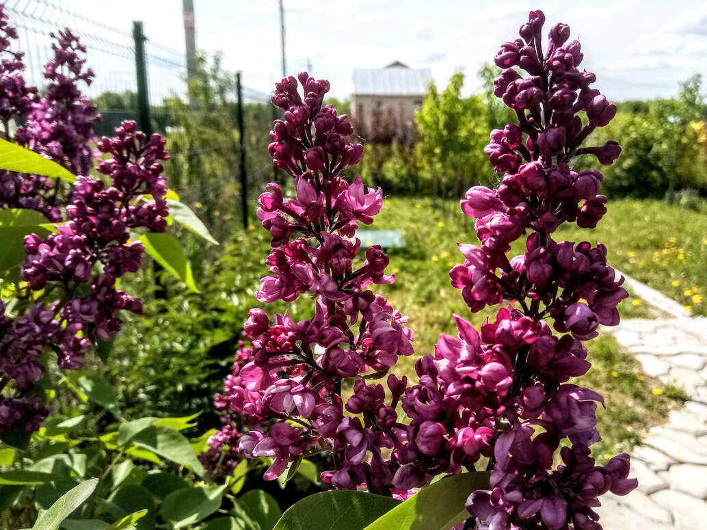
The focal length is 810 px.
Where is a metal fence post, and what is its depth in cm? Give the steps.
Pixel: (145, 122)
Edges: (137, 21), (160, 297)
Size in the image = sqrt((160 - 137)^2 + (297 - 21)^2) = 277 px
True size ≈ 150.0 cm
Distance = focal length * true size / size in the image = 810 * 150.0 / 277 = 438.6 cm
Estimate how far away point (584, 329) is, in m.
1.67
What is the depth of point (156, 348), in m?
3.29
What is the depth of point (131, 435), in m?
2.32
